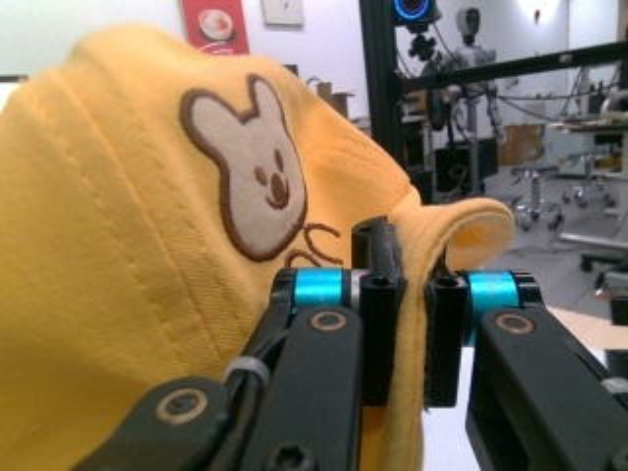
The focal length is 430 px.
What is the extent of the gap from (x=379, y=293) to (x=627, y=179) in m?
2.616

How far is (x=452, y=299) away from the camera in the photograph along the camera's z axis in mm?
84

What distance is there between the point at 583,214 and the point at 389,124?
236.2 centimetres

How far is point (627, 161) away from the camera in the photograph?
207.4cm

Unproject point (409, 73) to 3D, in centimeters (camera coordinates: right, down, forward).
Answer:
(29.7, -50.3, 129.9)

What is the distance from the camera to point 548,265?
7.445ft

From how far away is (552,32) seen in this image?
185.71 inches

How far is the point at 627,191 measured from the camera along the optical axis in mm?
2130

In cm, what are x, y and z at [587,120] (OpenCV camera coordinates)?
(137.9, -58.0, 201.7)

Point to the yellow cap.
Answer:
(114, 256)

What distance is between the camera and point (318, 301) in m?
0.087

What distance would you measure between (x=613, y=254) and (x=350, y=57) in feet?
9.435

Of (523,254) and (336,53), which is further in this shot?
(336,53)

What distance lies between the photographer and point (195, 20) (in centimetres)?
321.2

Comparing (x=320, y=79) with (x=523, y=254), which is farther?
(x=320, y=79)

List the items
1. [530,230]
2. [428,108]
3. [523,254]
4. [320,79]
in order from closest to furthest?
[523,254] → [530,230] → [428,108] → [320,79]

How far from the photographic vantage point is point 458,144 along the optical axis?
151.18 inches

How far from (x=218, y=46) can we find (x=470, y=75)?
266.5 centimetres
